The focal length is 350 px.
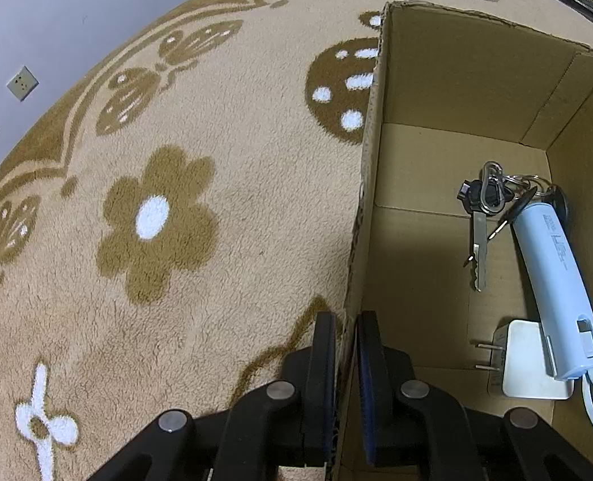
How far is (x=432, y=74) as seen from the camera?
0.18 m

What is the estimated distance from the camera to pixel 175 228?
24.6 cm

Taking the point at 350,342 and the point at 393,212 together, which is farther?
the point at 393,212

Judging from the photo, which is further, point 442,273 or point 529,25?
point 529,25

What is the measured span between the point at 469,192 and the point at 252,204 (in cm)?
14.6

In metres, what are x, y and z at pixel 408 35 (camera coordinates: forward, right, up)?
(0.159, 0.057, 0.111)

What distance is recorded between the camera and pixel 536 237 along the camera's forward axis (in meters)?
0.17

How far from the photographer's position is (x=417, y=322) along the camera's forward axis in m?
0.19

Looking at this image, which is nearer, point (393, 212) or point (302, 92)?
point (393, 212)

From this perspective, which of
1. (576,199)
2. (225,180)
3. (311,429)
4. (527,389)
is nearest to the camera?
(311,429)

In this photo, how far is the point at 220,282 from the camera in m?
0.22

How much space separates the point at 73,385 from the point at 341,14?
0.42m

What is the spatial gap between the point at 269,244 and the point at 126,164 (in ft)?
0.53

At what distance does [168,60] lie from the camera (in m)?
0.34

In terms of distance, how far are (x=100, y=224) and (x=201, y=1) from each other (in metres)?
0.35

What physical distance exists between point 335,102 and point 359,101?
0.02m

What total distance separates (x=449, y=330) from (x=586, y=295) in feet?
0.28

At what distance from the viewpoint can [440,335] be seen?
0.18m

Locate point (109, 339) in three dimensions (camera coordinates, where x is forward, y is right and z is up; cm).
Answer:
(22.2, -13.8, -7.2)

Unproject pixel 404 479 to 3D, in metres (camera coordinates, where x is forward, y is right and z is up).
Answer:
(0.161, 0.057, -0.139)

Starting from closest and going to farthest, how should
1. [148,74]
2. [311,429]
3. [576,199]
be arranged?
[311,429] → [576,199] → [148,74]

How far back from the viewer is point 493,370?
0.547 ft

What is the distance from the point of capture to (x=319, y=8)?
0.32 m
